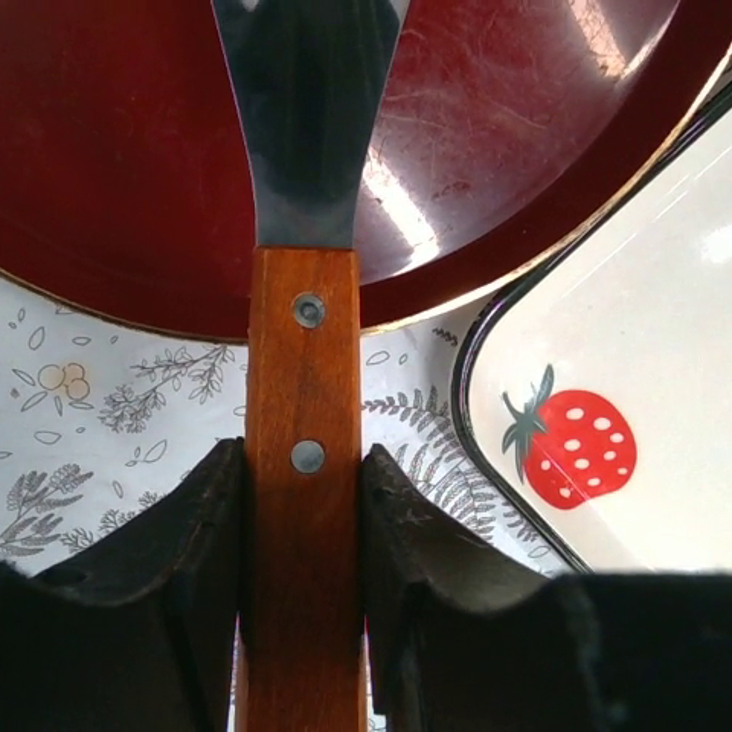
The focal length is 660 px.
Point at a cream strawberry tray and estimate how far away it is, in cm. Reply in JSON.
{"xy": [705, 377], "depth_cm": 24.7}
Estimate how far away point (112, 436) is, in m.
0.237
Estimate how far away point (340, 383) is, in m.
0.120
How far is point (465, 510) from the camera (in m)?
0.259
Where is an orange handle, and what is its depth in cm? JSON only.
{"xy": [301, 693], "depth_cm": 11.2}
